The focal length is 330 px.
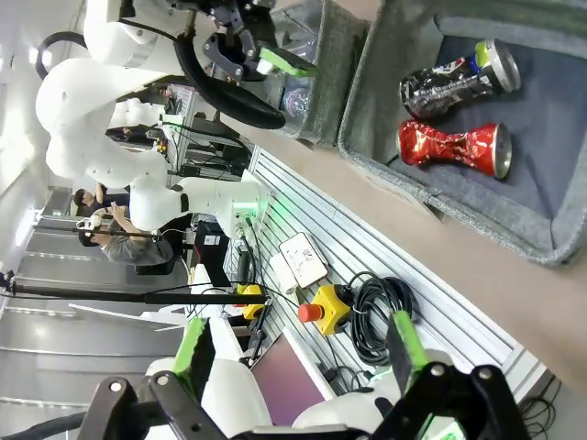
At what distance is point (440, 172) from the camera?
0.345 meters

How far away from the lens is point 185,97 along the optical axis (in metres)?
2.212

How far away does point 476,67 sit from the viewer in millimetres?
258

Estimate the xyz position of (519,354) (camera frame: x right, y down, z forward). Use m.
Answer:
(0.304, 0.172, 0.349)

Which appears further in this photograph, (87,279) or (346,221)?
(87,279)

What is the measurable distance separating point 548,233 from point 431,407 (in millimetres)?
245

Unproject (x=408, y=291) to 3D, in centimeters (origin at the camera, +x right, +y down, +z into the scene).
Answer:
(19.2, 10.8, 52.5)

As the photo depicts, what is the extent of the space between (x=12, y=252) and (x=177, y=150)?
2.809m

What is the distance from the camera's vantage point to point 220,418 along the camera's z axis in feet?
0.931

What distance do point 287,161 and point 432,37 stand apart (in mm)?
381

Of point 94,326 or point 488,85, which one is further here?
point 94,326

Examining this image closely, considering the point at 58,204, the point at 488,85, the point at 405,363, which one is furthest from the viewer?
the point at 58,204

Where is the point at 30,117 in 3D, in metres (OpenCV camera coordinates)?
(-3.299, -1.365, 3.035)

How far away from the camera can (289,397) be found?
0.667m

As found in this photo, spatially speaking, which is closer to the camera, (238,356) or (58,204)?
(238,356)

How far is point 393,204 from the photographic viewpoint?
1.355 feet

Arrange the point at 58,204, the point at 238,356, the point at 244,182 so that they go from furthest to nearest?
the point at 58,204, the point at 244,182, the point at 238,356

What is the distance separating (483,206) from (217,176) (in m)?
2.401

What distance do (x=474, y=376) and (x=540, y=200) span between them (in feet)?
0.789

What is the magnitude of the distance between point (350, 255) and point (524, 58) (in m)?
0.495

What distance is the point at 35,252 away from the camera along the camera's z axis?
133.16 inches

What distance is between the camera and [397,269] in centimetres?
56.0

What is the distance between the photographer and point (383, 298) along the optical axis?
0.553 meters
